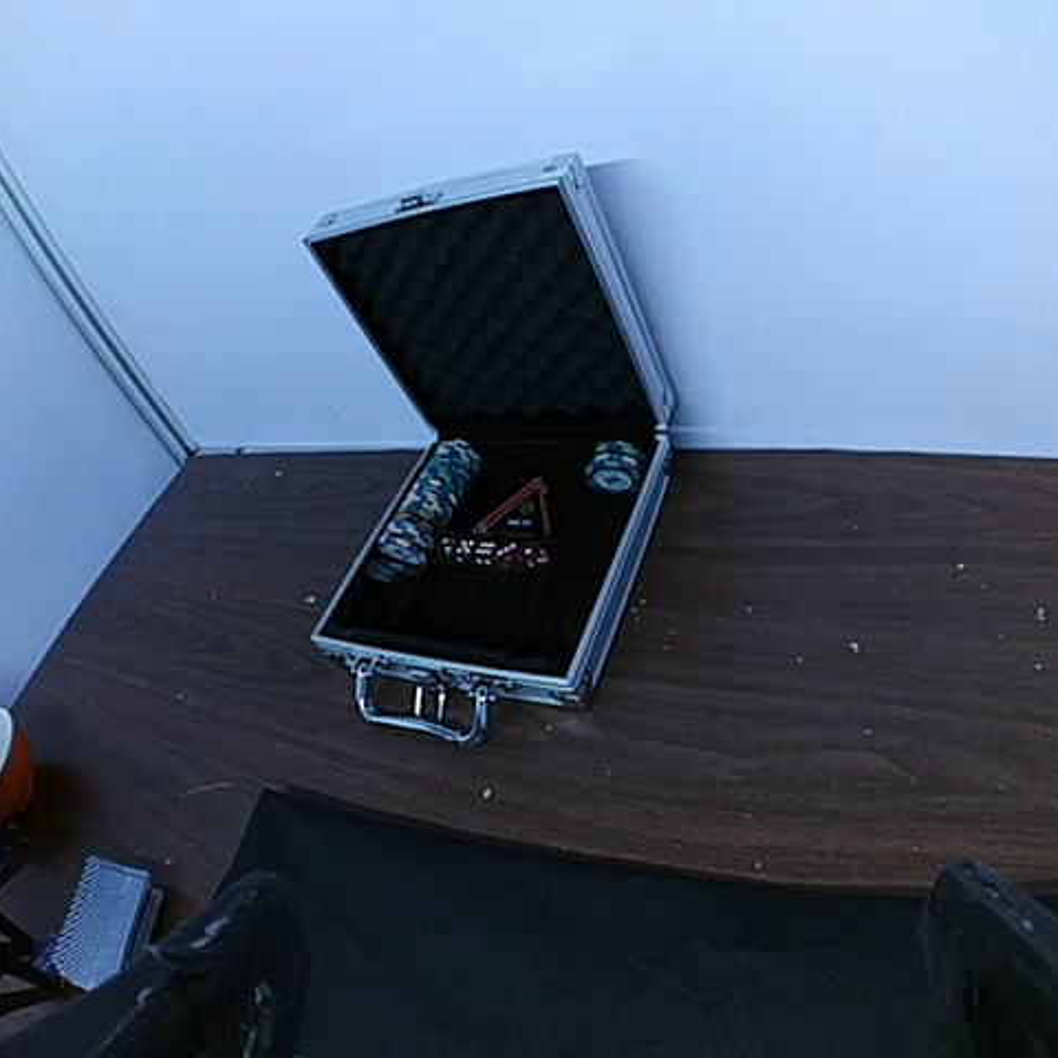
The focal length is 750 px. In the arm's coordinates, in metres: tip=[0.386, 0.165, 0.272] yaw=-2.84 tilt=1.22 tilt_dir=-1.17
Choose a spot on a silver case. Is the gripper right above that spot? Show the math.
Silver case: at (428, 673)
Going straight down, the gripper lands at: (779, 1054)
Gap right in the picture ≈ -0.180 m
Gap up in the picture ≈ 0.228 m
Picture right, in the arm's axes = (cos(yaw), sin(yaw)) = (cos(-2.84), sin(-2.84)) = (-0.955, -0.297)
Picture up, in the arm's axes = (-sin(yaw), cos(yaw)) = (0.297, -0.955)
Move = gap right × picture right + gap up × picture up = -0.180 × (-0.955, -0.297) + 0.228 × (0.297, -0.955) = (0.240, -0.164) m
Goal = tip + move = (0.386, 0.165) + (0.240, -0.164) = (0.626, 0.001) m
Length of the move = √(0.240² + (-0.164)²) = 0.291 m
Lined up (within 0.02 m)? 0.291 ≥ 0.02, so no
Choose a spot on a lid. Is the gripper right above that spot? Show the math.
Lid: at (483, 285)
Going straight down, the gripper lands at: (779, 1054)
Gap right in the picture ≈ -0.103 m
Gap up in the picture ≈ 0.407 m
Picture right, in the arm's axes = (cos(yaw), sin(yaw)) = (cos(-2.84), sin(-2.84)) = (-0.955, -0.297)
Picture up, in the arm's axes = (-sin(yaw), cos(yaw)) = (0.297, -0.955)
Move = gap right × picture right + gap up × picture up = -0.103 × (-0.955, -0.297) + 0.407 × (0.297, -0.955) = (0.219, -0.358) m
Goal = tip + move = (0.386, 0.165) + (0.219, -0.358) = (0.605, -0.193) m
Length of the move = √(0.219² + (-0.358)²) = 0.420 m
Lined up (within 0.02 m)? 0.420 ≥ 0.02, so no
